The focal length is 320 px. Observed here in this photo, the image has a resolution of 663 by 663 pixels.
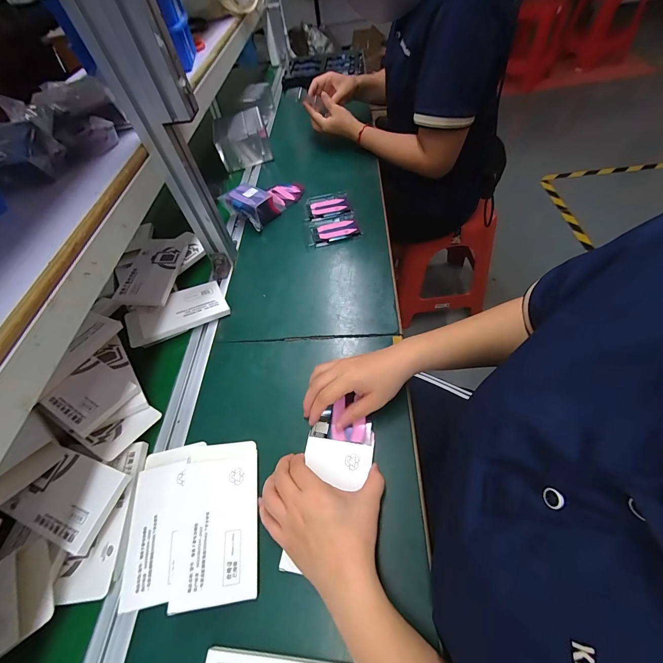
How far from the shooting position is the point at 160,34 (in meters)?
0.346

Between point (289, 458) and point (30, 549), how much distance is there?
282 mm

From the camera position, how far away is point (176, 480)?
14.99 inches

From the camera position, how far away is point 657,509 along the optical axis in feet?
0.468

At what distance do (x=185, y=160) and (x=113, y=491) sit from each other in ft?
1.432

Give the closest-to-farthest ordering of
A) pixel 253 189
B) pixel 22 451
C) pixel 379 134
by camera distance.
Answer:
pixel 22 451, pixel 253 189, pixel 379 134

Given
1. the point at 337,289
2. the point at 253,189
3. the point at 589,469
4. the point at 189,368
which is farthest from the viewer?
the point at 253,189

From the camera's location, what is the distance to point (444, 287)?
4.941ft

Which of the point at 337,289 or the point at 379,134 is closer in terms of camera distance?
the point at 337,289

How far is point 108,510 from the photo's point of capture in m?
0.352

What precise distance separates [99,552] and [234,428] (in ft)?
0.601

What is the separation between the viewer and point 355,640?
257 millimetres

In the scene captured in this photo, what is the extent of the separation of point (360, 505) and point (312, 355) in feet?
0.734

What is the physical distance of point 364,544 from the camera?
0.290 metres

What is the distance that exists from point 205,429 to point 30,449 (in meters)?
0.196

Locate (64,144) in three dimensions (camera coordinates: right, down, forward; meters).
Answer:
(-0.336, -0.236, 0.402)

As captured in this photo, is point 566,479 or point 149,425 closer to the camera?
point 566,479

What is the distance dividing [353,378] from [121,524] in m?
0.311

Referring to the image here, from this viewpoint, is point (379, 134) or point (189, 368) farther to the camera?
point (379, 134)

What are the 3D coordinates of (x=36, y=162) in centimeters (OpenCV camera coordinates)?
(-34.0, -19.5, 36.8)

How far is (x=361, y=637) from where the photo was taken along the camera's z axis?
254 millimetres

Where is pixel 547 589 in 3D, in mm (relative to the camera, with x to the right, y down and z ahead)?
(118, 141, 174)

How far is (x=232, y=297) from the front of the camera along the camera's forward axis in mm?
563
